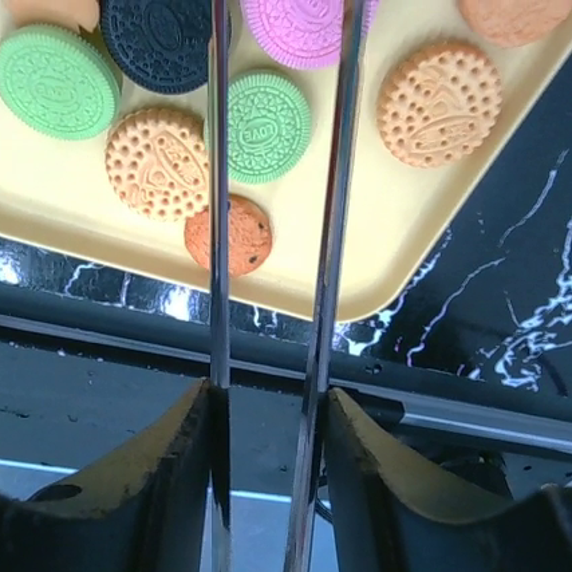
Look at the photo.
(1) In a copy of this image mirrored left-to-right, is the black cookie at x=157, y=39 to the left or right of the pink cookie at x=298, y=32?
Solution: Right
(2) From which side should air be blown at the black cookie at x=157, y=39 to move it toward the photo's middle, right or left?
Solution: Left
